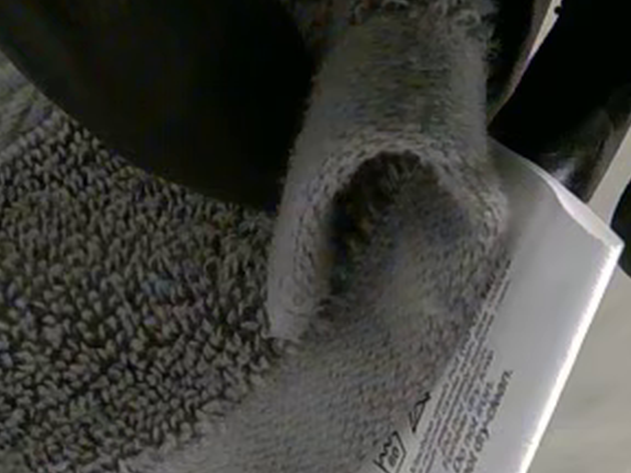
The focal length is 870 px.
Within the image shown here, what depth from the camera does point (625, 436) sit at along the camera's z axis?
51.6 cm

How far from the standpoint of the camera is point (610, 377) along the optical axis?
0.52 metres

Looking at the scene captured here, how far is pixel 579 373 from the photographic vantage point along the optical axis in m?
0.52

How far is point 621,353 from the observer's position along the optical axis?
0.51m
